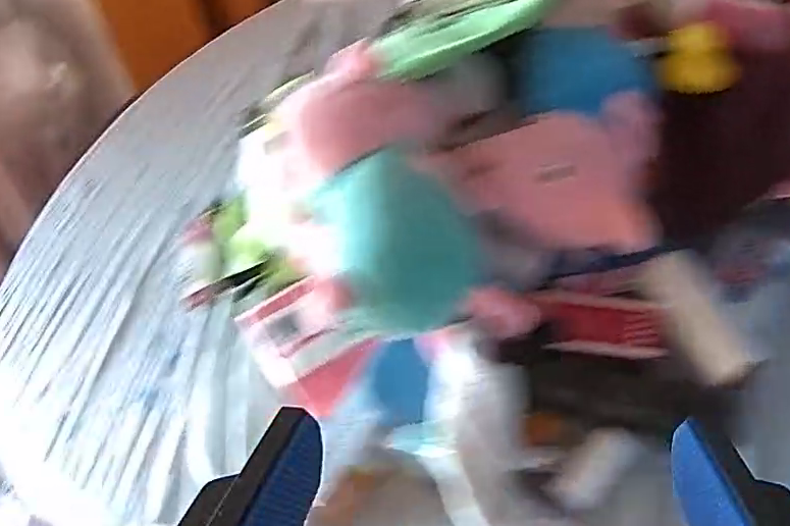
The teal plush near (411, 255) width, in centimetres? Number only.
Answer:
7.5
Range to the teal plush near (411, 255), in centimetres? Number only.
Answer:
32.2
